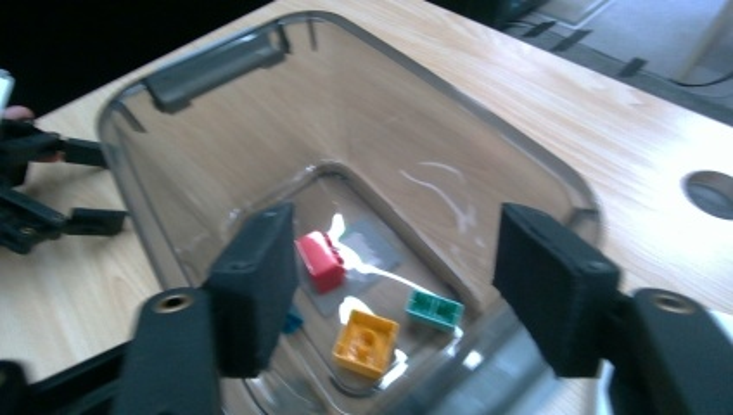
After turning this image a quarter turn counterclockwise, is the green block near column 434, row 308 below or above the red block near column 320, row 260?
Above.

If the image were flipped top-to-bottom, would the red block near column 320, row 260 lie to the left or right of the green block near column 434, row 308?
Left.

If the image is read out row by row starting from the top, is the orange block near column 369, row 343 reached before the red block near column 320, row 260?
No.

